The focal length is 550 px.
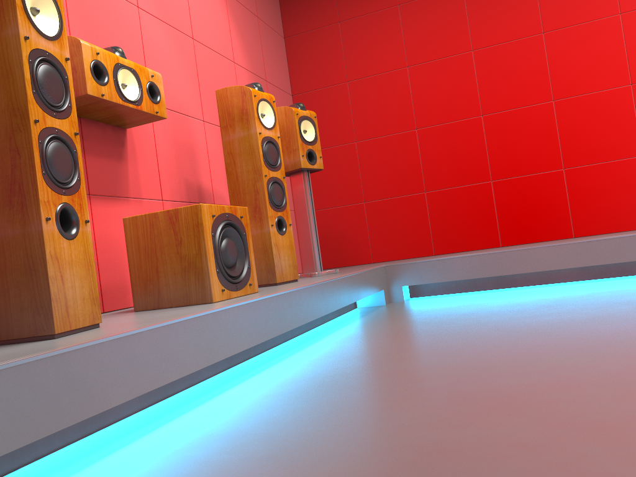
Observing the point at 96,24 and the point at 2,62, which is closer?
the point at 2,62

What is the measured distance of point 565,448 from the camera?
0.90 metres

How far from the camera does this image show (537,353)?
1607 millimetres

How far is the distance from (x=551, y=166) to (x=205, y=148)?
2.47m

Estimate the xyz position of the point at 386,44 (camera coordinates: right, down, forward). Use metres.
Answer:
(0.54, -1.55, 4.39)

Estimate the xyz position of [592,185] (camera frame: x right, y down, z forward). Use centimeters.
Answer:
(194, -38, 389)

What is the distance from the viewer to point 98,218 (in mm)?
2342

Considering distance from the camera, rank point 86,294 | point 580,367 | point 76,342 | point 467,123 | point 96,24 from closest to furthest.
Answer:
point 76,342, point 580,367, point 86,294, point 96,24, point 467,123

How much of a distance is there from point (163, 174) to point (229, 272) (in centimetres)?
97

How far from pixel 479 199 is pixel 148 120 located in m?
2.60

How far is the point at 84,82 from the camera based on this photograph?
206 cm

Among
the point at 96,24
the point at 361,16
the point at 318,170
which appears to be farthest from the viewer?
the point at 361,16

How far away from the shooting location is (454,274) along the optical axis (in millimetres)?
3456

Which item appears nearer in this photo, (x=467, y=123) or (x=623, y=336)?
(x=623, y=336)

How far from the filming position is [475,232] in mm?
4180

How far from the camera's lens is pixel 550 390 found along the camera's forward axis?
1.23m

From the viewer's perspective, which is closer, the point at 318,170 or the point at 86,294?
the point at 86,294

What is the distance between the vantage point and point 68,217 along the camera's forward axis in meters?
1.49

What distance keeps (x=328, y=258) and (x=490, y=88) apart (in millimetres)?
1832

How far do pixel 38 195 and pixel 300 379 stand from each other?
2.92 feet

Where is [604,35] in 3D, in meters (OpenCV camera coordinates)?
(2.00, -1.42, 3.85)

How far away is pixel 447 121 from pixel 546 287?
5.14 ft

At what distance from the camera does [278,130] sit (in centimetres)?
291
